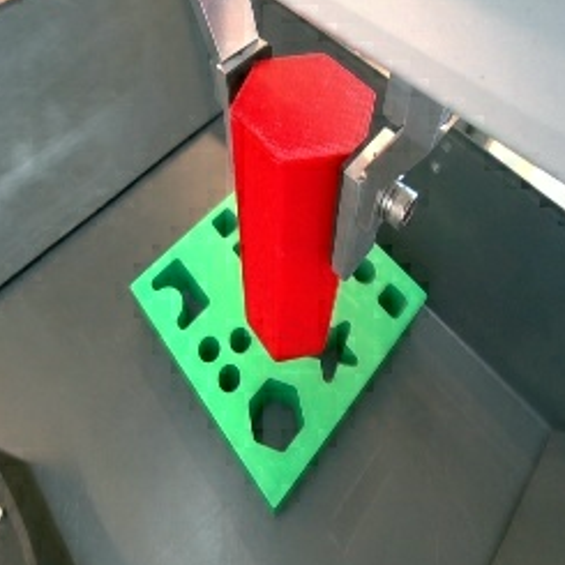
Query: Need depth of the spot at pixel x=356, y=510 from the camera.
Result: From the lens, the spot at pixel x=356, y=510 is about 345 mm away.
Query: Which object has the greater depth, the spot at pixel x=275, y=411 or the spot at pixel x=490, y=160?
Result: In terms of distance to the camera, between the spot at pixel x=275, y=411 and the spot at pixel x=490, y=160 the larger belongs to the spot at pixel x=275, y=411.
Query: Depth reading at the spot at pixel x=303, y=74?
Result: Measured from the camera, the spot at pixel x=303, y=74 is 131 mm away.
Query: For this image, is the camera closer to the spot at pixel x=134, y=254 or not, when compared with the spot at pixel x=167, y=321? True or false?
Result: False.
